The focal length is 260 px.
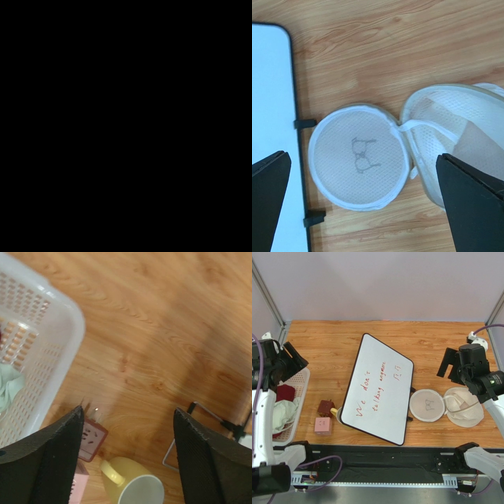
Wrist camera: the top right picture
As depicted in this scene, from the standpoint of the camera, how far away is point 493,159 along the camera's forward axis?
12.66 inches

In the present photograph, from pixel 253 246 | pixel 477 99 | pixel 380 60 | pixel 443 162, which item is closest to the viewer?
pixel 253 246

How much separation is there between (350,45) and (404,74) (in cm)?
9.4

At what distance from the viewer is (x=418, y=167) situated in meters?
0.353

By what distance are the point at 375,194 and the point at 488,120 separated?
0.620ft

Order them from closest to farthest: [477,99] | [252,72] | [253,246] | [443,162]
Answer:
1. [253,246]
2. [443,162]
3. [477,99]
4. [252,72]

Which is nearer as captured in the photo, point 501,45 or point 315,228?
point 501,45

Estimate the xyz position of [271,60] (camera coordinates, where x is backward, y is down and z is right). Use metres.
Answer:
(-0.359, -0.095, -0.155)

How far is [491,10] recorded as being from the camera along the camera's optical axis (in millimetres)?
364

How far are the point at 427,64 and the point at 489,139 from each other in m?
0.136

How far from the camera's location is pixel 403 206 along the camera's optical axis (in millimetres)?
387

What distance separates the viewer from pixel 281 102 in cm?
36.4

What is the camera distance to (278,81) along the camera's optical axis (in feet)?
1.191

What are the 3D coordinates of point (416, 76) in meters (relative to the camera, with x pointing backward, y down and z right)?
(-0.379, -0.073, 0.056)

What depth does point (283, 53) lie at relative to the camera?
367 mm

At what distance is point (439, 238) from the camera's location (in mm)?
382

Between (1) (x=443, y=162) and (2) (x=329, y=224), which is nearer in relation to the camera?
(1) (x=443, y=162)

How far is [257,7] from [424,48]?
0.921ft

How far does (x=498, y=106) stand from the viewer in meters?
0.314

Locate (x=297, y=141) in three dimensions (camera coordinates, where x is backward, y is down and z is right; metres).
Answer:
(-0.374, 0.023, -0.121)

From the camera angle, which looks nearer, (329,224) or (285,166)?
(285,166)

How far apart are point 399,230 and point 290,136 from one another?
0.714 ft

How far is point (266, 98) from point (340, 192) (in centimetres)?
18.0
